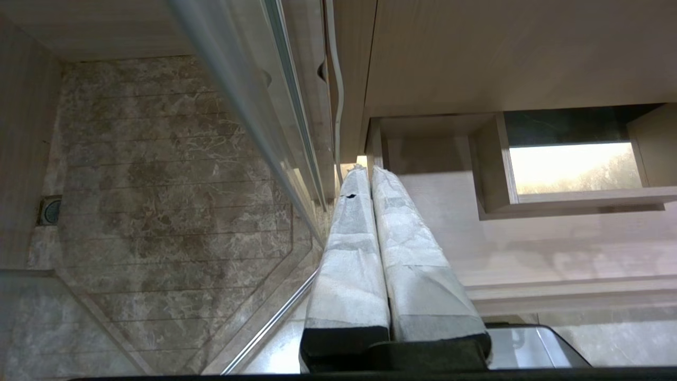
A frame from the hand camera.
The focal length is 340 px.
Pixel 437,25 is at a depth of 0.384 metres.
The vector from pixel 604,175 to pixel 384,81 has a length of 0.655 metres.
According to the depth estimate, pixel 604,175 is 0.809 metres from the camera.
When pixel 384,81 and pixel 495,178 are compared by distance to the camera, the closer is pixel 384,81.
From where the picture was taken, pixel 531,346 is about 0.734 metres away.
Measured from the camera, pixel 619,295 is 0.608 metres away.
